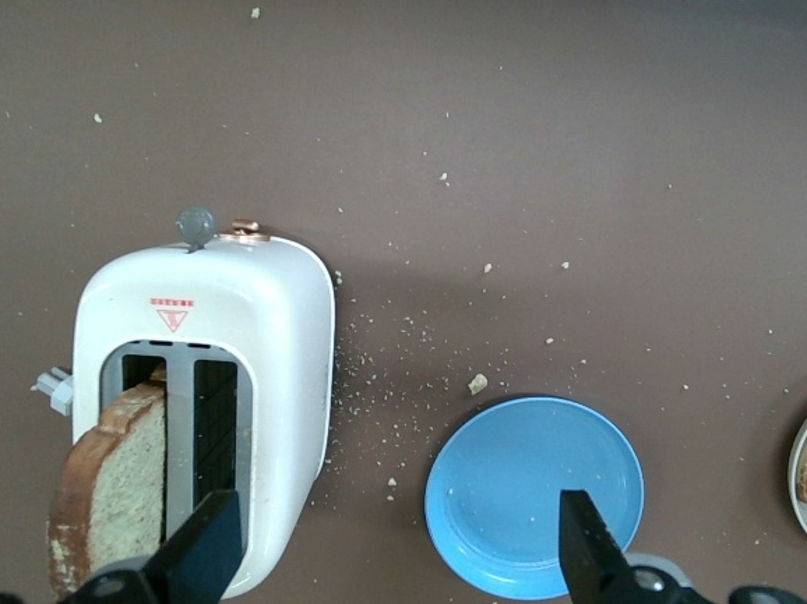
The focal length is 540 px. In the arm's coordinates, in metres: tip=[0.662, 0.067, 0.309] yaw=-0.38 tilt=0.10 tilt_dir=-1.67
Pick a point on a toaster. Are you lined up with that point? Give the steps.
Toaster: at (231, 308)
Where the gripper would land: (414, 303)
Gap right in the picture: about -0.102 m
Gap up in the picture: about 0.031 m
Picture right, in the arm's axes = (cos(yaw), sin(yaw)) = (cos(-0.38), sin(-0.38)) = (0.929, -0.371)
Picture up, in the arm's axes = (-sin(yaw), cos(yaw)) = (0.371, 0.929)
Move = gap right * picture right + gap up * picture up = -0.102 * (0.929, -0.371) + 0.031 * (0.371, 0.929) = (-0.083, 0.067) m
Goal = tip + move = (0.662, 0.067) + (-0.083, 0.067) = (0.579, 0.134) m
Distance to move = sqrt((-0.083)^2 + 0.067^2) = 0.107 m
Lined up (within 0.02 m)? 0.107 >= 0.02, so no
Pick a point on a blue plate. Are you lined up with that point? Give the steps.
Blue plate: at (497, 479)
Where the gripper would land: (414, 303)
Gap right in the picture: about 0.072 m
Gap up in the picture: about -0.167 m
Picture right, in the arm's axes = (cos(yaw), sin(yaw)) = (cos(-0.38), sin(-0.38)) = (0.929, -0.371)
Picture up, in the arm's axes = (-sin(yaw), cos(yaw)) = (0.371, 0.929)
Move = gap right * picture right + gap up * picture up = 0.072 * (0.929, -0.371) + (-0.167) * (0.371, 0.929) = (0.005, -0.182) m
Goal = tip + move = (0.662, 0.067) + (0.005, -0.182) = (0.667, -0.115) m
Distance to move = sqrt(0.005^2 + (-0.182)^2) = 0.182 m
Lined up (within 0.02 m)? 0.182 >= 0.02, so no
